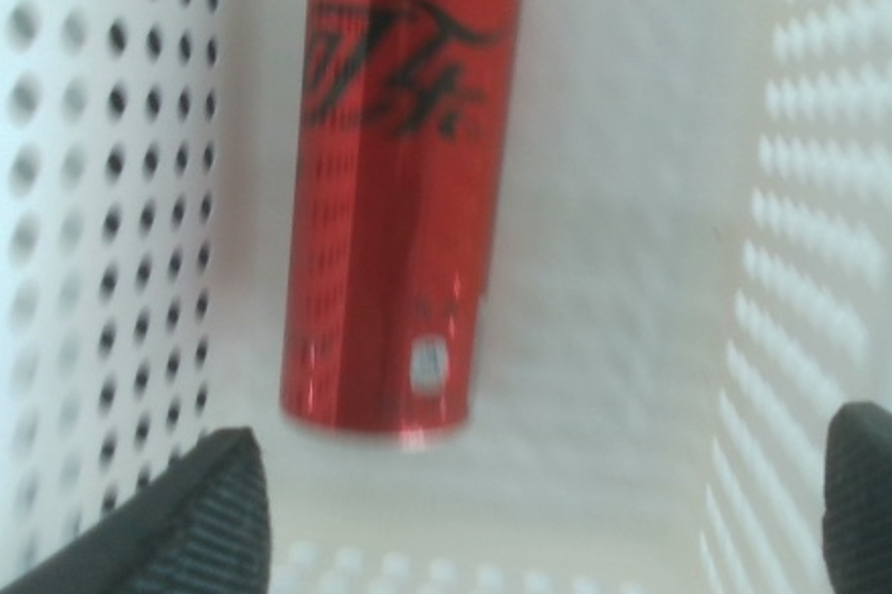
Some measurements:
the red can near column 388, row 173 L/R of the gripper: left
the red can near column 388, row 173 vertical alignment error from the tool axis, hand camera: 0.009 metres up
